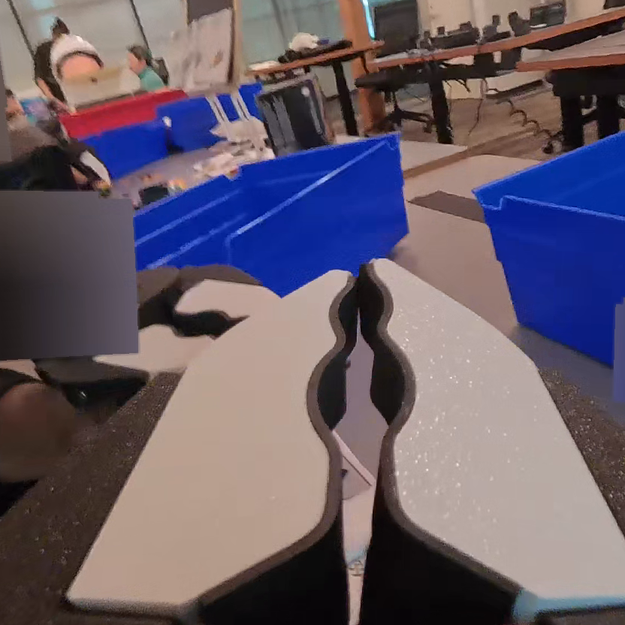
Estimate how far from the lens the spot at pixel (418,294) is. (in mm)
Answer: 113
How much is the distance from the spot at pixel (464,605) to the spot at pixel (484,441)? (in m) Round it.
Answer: 0.02
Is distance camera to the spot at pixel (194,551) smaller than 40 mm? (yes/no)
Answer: No.
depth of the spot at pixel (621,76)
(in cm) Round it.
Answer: 196
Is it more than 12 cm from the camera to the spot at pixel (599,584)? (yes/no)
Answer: No.
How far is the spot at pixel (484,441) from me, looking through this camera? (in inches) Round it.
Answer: 3
